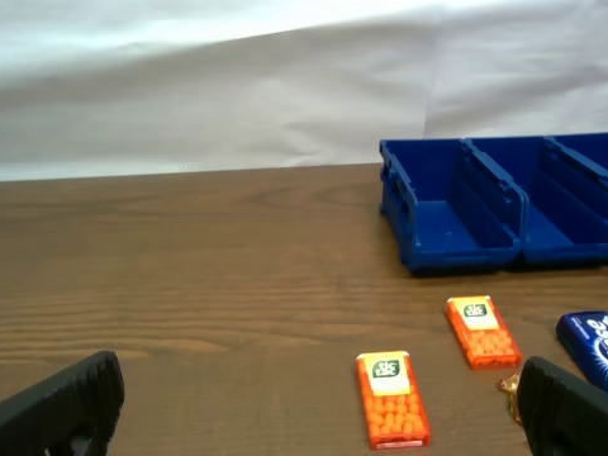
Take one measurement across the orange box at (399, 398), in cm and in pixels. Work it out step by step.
Real size ≈ 3.6 cm
Endpoints: (364, 404), (418, 395)
Size in pixels = √((418 − 364)² + (404 − 395)²) = 55 px
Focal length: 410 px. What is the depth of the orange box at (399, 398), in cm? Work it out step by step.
Distance = focal length × real size ÷ size in pixels = 410 × 3.6 ÷ 55 = 26.8 cm
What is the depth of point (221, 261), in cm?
42.2
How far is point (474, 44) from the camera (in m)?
0.542
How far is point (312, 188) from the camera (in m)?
0.562
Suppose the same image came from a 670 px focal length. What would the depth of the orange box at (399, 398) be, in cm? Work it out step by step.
Distance = focal length × real size ÷ size in pixels = 670 × 3.6 ÷ 55 = 43.9 cm
